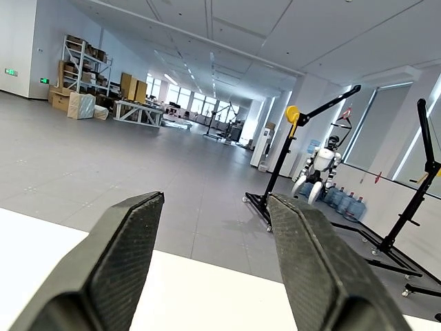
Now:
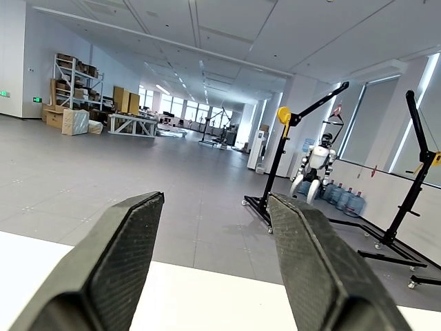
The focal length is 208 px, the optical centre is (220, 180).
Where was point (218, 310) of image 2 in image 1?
[217, 303]
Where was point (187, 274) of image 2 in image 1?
[188, 265]
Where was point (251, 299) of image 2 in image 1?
[250, 295]
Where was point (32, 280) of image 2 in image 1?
[36, 260]
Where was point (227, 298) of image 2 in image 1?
[226, 293]
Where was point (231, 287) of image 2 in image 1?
[231, 281]
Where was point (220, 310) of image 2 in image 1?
[220, 304]
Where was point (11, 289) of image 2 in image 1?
[14, 268]
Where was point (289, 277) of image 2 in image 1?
on the gripper
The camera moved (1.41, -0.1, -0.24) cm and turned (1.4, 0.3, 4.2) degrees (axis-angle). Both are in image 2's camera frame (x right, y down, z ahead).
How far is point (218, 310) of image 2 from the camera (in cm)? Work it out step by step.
In image 1: (217, 303)
Lens distortion: small
With the camera's turn undone = (217, 303) rotated by (-1.4, -0.3, -4.2) degrees = (225, 310)
Shift in x = 225 - 218 = 7 px, too small to triangulate
Depth: about 37.5 cm
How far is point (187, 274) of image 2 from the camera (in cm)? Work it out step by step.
In image 1: (188, 265)
Lens distortion: small
With the camera's turn undone = (188, 265) rotated by (-1.4, -0.3, -4.2) degrees = (193, 273)
Shift in x = 193 - 187 = 6 px, too small to triangulate
Depth: about 44.4 cm
